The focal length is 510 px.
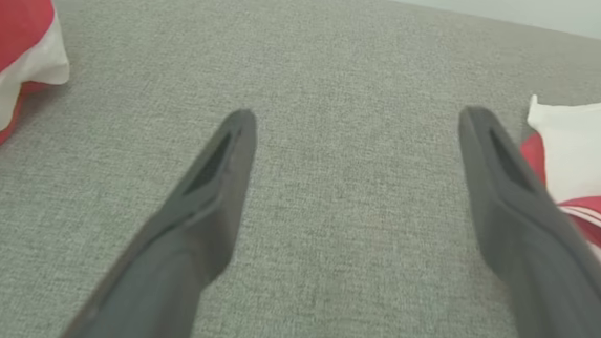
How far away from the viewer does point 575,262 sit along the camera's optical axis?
0.226 feet

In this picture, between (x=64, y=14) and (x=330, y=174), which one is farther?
(x=64, y=14)

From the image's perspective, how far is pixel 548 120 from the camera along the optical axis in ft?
0.91

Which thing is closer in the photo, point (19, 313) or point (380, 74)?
point (19, 313)

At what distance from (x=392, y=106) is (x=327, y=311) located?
0.14 metres

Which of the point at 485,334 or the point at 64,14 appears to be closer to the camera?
the point at 485,334

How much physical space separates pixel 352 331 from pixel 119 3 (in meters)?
0.29

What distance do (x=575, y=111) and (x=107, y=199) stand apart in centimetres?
25.6

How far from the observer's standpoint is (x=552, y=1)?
60.3 centimetres

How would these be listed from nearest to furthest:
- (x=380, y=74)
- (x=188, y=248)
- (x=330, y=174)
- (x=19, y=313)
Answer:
(x=188, y=248), (x=19, y=313), (x=330, y=174), (x=380, y=74)

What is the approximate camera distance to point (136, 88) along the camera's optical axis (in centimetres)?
29.1

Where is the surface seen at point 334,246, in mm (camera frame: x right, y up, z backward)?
(15, -33, -227)

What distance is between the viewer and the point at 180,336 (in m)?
0.08

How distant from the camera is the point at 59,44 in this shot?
26.0 centimetres

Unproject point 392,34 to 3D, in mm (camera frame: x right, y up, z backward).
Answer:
(71, 103, -379)

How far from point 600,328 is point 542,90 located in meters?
0.31

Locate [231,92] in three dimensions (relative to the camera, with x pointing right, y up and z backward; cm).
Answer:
(-3.9, 4.4, -29.5)

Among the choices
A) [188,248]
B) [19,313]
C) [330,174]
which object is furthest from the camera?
[330,174]

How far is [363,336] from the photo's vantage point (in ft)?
0.66

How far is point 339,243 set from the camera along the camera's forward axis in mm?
228

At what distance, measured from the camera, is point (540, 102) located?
322 millimetres

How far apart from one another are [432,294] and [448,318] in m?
0.01

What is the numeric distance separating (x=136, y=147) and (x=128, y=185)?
0.02m
